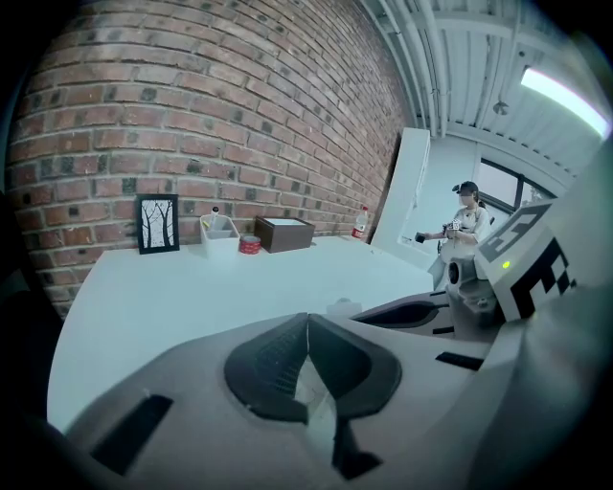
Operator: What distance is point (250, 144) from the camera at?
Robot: It's roughly 38.2cm from the lens.
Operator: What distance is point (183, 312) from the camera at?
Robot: It's roughly 17.8cm from the lens.
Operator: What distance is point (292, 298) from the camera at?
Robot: It's roughly 29.6cm from the lens.
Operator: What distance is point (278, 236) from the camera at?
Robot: It's roughly 45.6cm from the lens.
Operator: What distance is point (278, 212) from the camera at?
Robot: It's roughly 57.0cm from the lens.
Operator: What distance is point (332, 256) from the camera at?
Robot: It's roughly 57.4cm from the lens.
